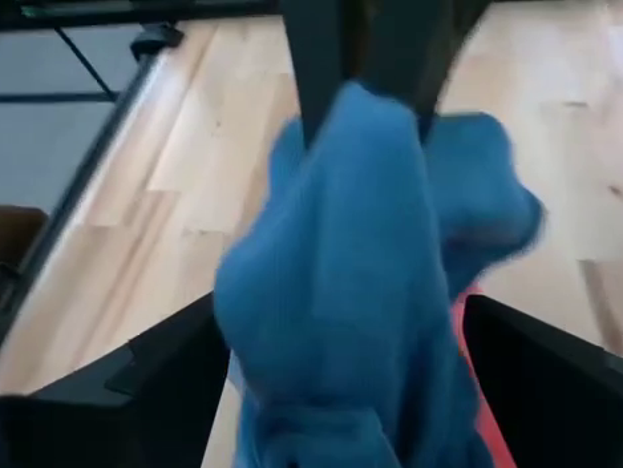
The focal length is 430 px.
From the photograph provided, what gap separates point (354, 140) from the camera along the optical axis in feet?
0.223

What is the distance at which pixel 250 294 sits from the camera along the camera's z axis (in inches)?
2.78

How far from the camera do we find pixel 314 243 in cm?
6.9

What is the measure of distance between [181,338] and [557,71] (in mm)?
425

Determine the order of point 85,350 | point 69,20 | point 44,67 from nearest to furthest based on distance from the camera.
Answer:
1. point 85,350
2. point 69,20
3. point 44,67

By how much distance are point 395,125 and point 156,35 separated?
1.669 feet

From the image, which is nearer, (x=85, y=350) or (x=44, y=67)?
(x=85, y=350)

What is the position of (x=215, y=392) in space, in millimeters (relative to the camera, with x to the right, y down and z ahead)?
(-20, 34, 90)

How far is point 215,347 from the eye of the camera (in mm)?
90

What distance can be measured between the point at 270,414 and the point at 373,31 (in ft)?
0.231

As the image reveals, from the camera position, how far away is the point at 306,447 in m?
0.075

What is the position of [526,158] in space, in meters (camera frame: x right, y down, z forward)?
(0.162, -0.057, 0.323)

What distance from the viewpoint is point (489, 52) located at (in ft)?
1.350

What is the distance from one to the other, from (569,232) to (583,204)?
2.9cm

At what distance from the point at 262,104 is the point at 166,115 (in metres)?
0.093

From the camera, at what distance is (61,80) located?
1.942 metres

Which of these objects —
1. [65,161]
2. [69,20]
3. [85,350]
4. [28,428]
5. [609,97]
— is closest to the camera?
[28,428]

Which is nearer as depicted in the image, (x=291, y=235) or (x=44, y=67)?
(x=291, y=235)

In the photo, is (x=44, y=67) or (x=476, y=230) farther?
(x=44, y=67)

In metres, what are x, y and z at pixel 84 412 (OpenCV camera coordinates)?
(-0.025, 0.020, 0.046)

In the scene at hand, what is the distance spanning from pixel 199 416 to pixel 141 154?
338 mm

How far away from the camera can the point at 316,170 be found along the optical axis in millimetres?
69

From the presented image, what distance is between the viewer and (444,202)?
0.272 feet
